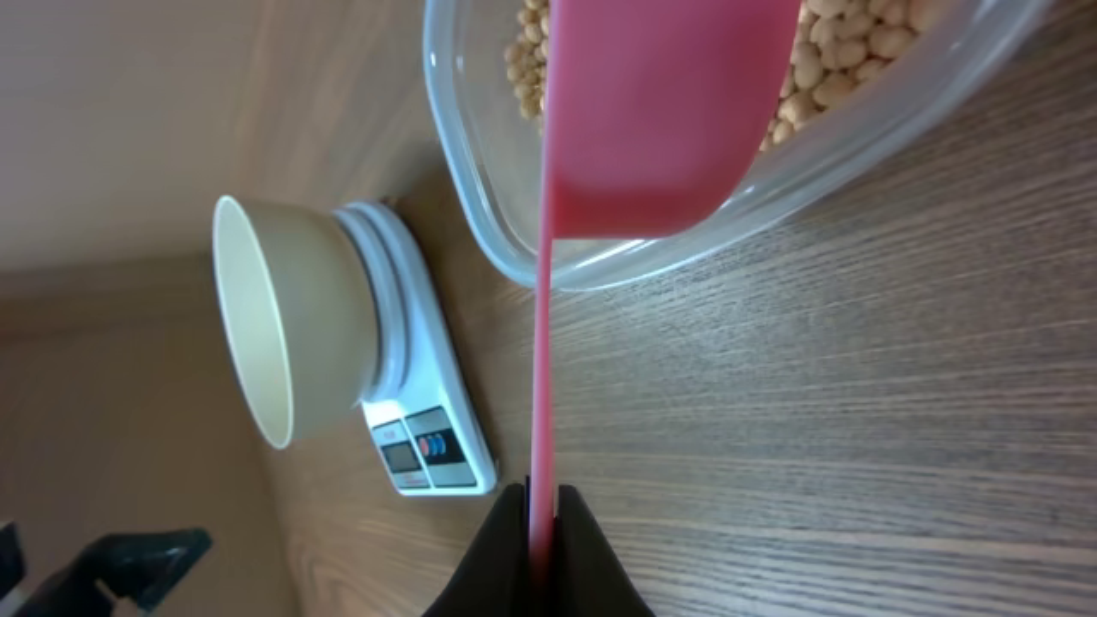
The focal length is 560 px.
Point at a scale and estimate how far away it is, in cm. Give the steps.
Pixel: (417, 410)
Edges: (347, 205), (447, 494)
Apparent size = √((447 - 347)² + (494 - 205)²) = 306 px
True size ≈ 20.8 cm
Depth = focal length · true size / apparent size = 560 · 20.8 / 306 = 38.1 cm
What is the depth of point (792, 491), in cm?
19.5
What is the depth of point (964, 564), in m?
0.157
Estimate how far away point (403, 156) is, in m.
0.372
